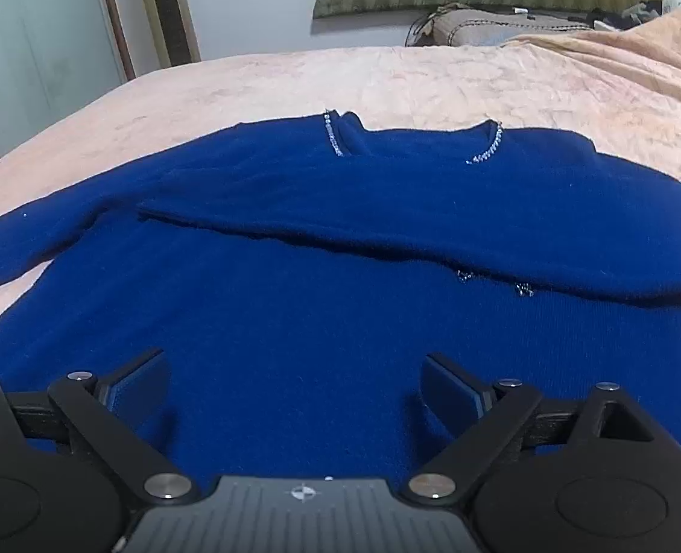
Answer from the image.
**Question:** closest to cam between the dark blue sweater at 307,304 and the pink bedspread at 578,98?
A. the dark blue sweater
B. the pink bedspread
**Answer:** A

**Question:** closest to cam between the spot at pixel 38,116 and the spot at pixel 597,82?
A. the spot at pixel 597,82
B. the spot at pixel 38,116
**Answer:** A

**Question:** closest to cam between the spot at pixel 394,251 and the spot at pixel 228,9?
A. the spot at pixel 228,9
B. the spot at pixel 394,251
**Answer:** B

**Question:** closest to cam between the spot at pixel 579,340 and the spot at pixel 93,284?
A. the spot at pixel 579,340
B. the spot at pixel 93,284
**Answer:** A

